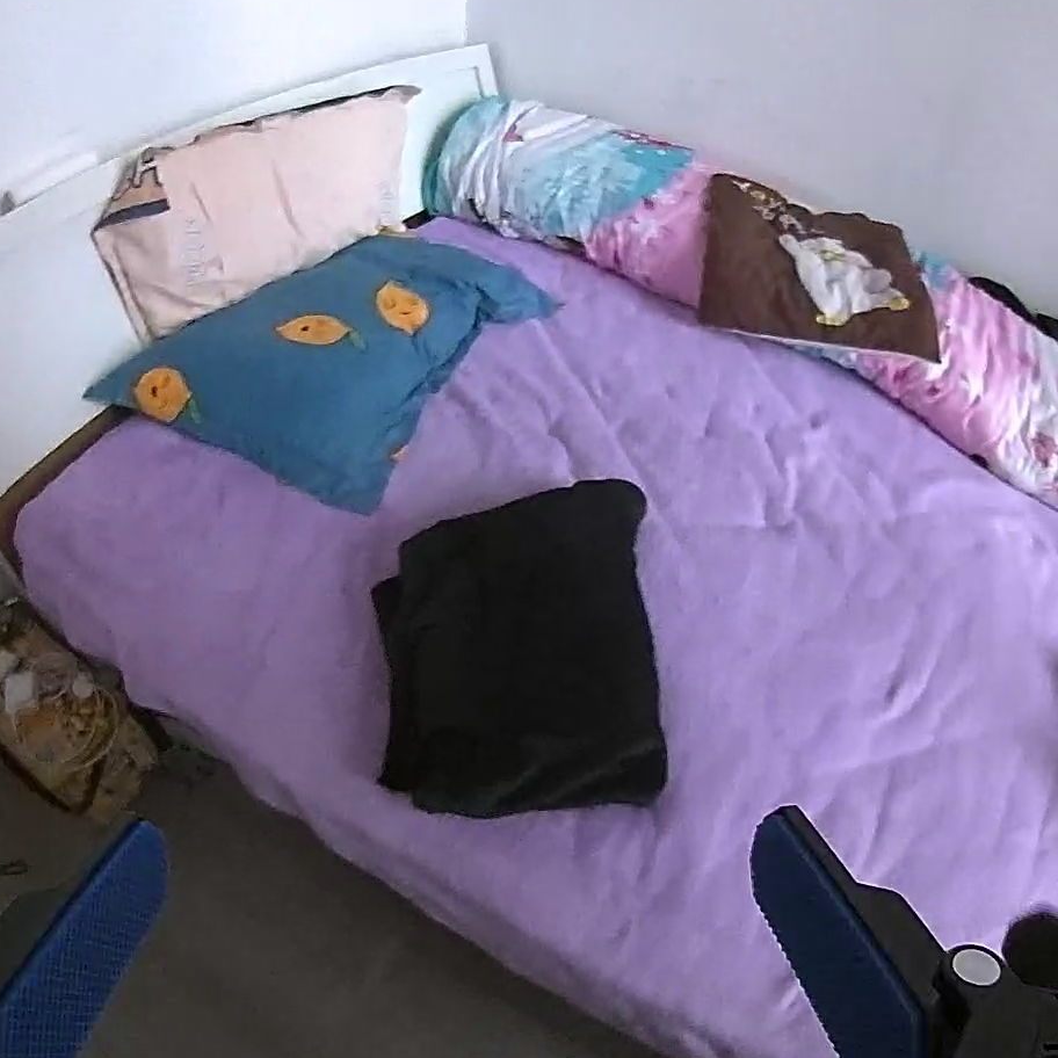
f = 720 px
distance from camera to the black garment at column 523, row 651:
0.700m
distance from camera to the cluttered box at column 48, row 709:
0.996m
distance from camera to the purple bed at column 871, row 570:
0.857m
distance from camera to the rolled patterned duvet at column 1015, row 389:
0.929m
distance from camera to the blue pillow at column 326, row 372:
0.941m
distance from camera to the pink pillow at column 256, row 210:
0.964m
